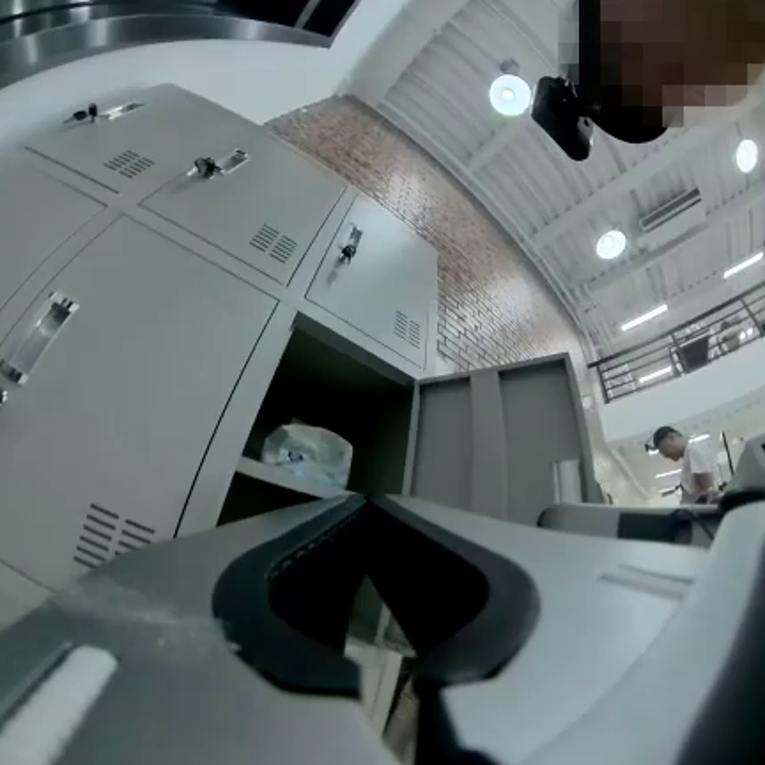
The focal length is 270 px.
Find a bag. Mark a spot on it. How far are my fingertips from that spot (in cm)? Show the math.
Where the fingertips would meet: at (370, 477), depth ≈ 11.0 cm
Bag: at (309, 455), depth ≈ 38.7 cm
Ahead = object depth − fingertip depth = 38.7 − 11.0 = 27.7 cm
Right of the fingertips ≈ -7.3 cm
Down from the fingertips ≈ 10.0 cm
Total distance = √(ahead² + right² + down²) = √(27.7² + (-7.3)² + 10.0²) = 30.3 cm
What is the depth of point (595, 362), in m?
3.405
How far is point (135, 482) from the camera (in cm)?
19.9
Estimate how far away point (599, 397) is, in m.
3.143
